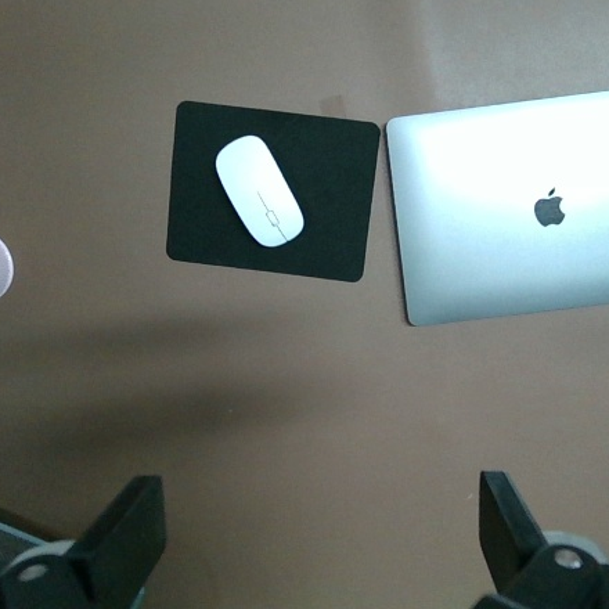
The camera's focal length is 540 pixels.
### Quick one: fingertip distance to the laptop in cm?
44 centimetres

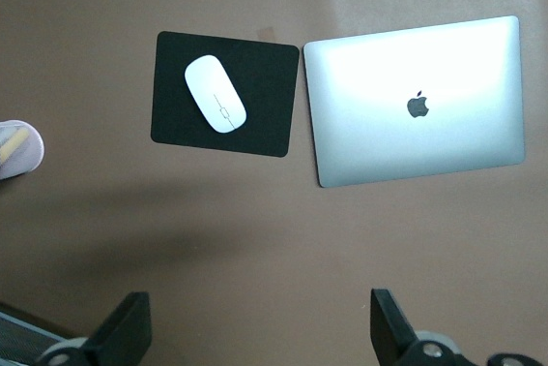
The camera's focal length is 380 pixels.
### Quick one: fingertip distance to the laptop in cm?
44 centimetres

